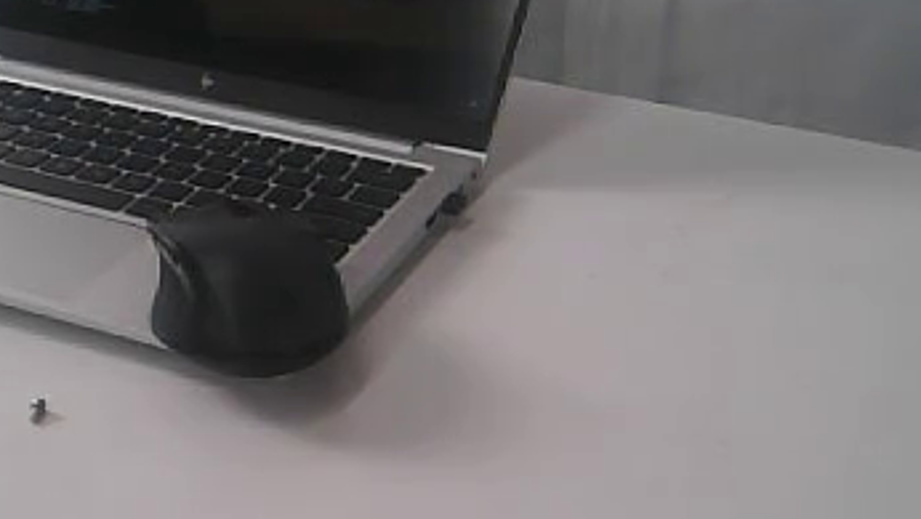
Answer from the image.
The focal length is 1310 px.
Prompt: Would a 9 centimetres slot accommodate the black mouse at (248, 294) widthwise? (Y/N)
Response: Y

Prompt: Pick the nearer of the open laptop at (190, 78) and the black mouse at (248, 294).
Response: black mouse

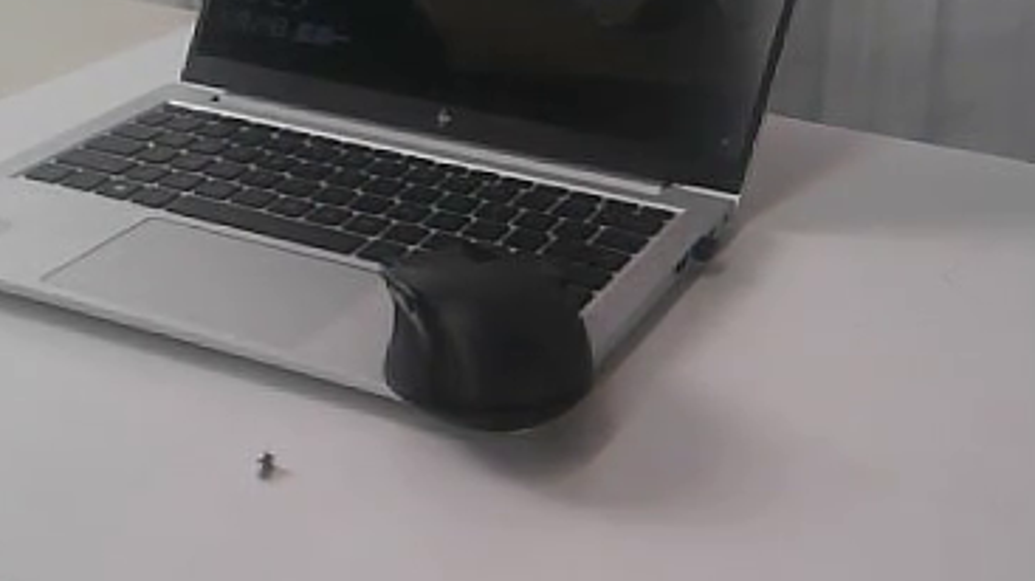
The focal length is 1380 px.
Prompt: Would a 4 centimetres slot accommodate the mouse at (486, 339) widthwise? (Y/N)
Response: N

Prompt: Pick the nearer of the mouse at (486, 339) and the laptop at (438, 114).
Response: mouse

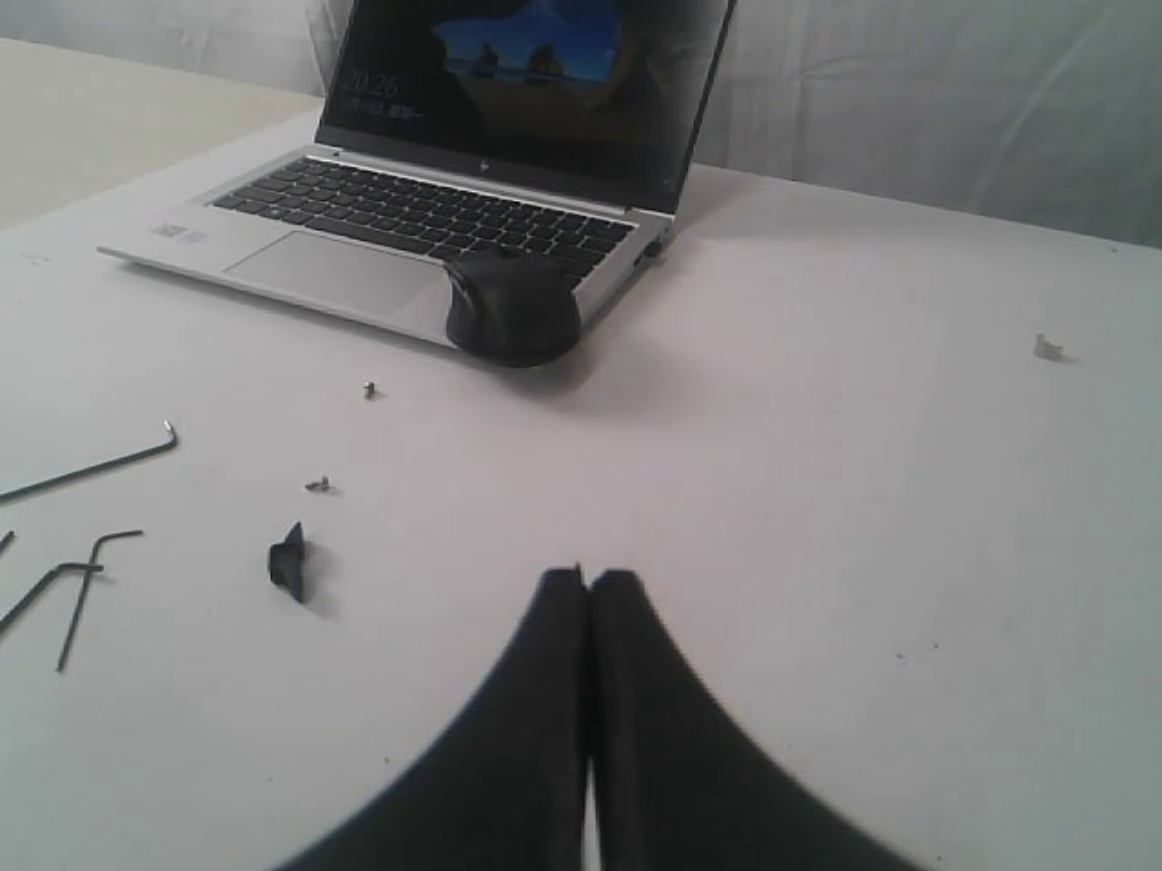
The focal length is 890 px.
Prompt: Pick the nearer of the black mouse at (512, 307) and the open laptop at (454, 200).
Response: black mouse

